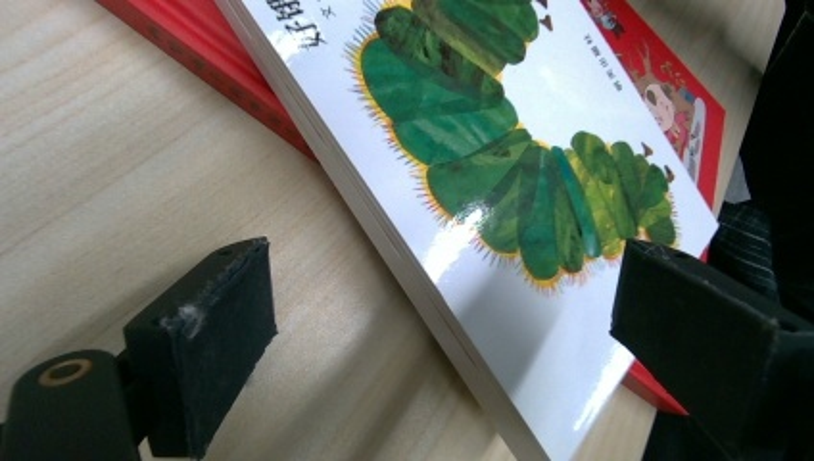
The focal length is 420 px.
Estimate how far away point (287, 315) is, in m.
0.109
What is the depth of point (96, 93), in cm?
10.1
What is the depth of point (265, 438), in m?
0.100
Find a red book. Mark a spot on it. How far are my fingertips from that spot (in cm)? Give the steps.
Where the fingertips would meet: pixel (445, 254), depth ≈ 11.2 cm
Red book: pixel (185, 25), depth ≈ 10.5 cm
Ahead = object depth - fingertip depth = 10.5 - 11.2 = -0.7 cm
Right of the fingertips ≈ -6.7 cm
Down from the fingertips ≈ -5.8 cm
Total distance = sqrt(ahead^2 + right^2 + down^2) = sqrt((-0.7)^2 + (-6.7)^2 + (-5.8)^2) = 8.9 cm
